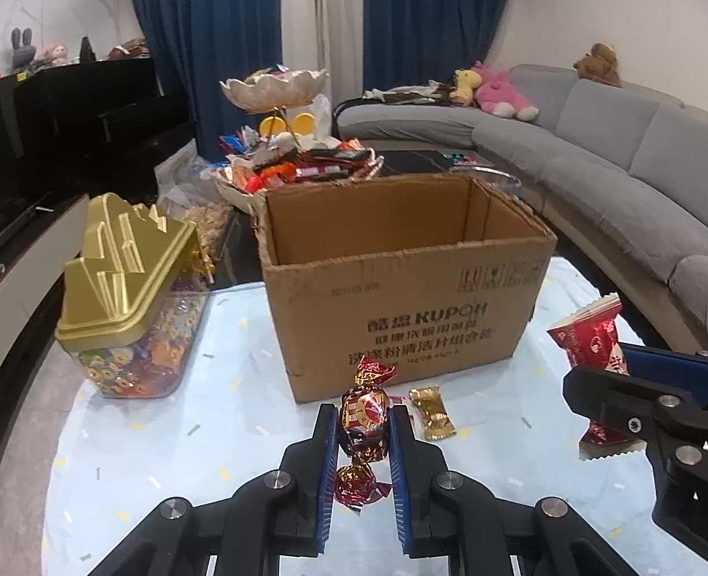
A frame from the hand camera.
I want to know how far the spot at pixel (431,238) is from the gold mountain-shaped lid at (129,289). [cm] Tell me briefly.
Best guess: 32.7 cm.
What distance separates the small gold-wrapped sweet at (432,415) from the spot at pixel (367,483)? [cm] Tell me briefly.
About 19.1 cm.
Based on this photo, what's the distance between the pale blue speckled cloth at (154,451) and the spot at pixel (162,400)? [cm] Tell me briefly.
Roughly 6.1 cm in a straight line.
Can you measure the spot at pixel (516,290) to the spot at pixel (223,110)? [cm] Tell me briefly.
Just about 256.0 cm.
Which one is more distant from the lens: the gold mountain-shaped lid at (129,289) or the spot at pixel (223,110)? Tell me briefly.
The spot at pixel (223,110) is farther.
